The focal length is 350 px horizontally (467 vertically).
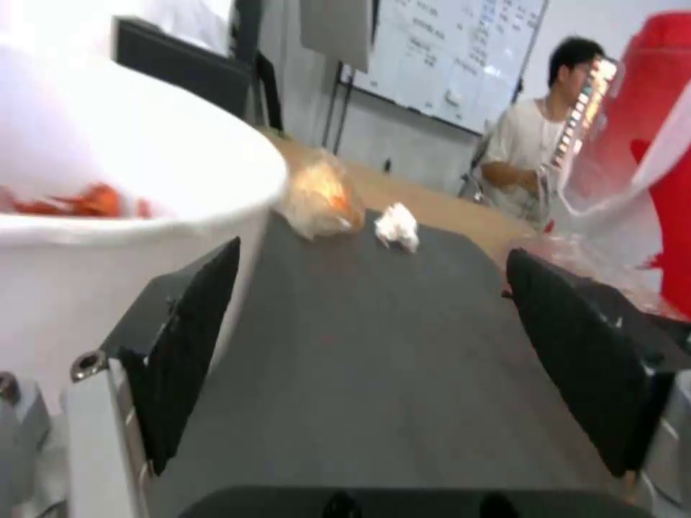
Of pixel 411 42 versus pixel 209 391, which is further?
pixel 411 42

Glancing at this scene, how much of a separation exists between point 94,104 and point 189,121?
0.226ft

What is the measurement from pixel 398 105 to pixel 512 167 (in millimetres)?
1309

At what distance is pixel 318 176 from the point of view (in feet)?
1.309

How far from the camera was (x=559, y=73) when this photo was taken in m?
1.804

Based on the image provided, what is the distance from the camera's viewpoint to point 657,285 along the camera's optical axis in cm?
34.5

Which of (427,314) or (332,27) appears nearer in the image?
(427,314)

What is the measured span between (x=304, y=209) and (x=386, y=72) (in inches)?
105.62

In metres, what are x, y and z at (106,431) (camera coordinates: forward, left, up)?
(0.062, 0.043, -0.023)

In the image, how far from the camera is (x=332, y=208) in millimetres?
392

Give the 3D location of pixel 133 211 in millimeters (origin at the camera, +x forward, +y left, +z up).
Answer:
(259, 160, 27)

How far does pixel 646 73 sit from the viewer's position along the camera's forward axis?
338 mm

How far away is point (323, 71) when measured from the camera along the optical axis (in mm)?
2902

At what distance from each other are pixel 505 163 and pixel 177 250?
81.37 inches

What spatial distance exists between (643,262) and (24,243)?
475 millimetres

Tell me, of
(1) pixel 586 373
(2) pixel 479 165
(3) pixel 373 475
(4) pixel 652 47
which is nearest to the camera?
(1) pixel 586 373

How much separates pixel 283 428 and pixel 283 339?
0.064 m

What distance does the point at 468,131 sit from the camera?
324.4cm

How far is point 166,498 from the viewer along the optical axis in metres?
0.154

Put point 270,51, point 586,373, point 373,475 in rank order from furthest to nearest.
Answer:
point 270,51 → point 373,475 → point 586,373

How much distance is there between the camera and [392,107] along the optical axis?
123.89 inches

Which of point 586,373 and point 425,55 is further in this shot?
point 425,55

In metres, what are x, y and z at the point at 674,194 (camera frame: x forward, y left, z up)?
(0.313, -0.298, 0.044)
